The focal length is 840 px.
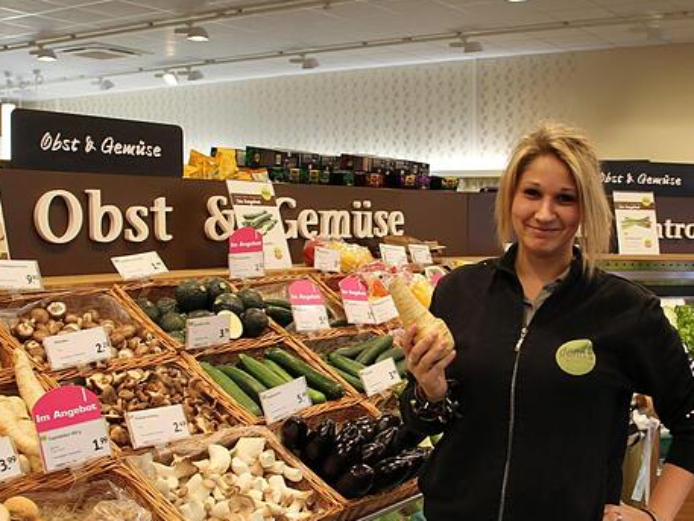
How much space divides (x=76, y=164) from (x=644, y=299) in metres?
2.10

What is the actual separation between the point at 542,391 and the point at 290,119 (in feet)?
44.7

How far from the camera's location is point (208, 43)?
12153 mm

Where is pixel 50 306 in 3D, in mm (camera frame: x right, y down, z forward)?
(-854, 131, 2574)

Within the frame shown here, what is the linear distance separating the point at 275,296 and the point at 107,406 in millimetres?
1057

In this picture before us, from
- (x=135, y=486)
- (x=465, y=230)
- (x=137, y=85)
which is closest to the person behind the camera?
(x=135, y=486)

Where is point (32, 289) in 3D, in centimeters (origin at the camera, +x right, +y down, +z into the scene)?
(-91, 8, 257)

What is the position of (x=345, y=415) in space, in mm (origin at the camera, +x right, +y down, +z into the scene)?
(-2, 511, 2824)

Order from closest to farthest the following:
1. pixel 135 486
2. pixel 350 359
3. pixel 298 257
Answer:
1. pixel 135 486
2. pixel 350 359
3. pixel 298 257

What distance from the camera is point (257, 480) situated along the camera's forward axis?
236 centimetres

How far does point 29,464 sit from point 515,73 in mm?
11182

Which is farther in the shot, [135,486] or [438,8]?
[438,8]

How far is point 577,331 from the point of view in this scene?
1715mm

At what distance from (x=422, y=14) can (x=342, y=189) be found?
657cm

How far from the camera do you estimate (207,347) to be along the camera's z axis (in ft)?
8.93

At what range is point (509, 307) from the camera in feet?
5.88

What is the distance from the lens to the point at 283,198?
366cm

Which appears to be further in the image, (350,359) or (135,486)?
(350,359)

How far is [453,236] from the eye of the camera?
4.40 metres

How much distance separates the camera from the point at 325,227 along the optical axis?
12.6 feet

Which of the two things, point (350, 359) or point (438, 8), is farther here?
point (438, 8)

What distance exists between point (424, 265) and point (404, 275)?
344 mm

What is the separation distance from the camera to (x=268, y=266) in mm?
3363
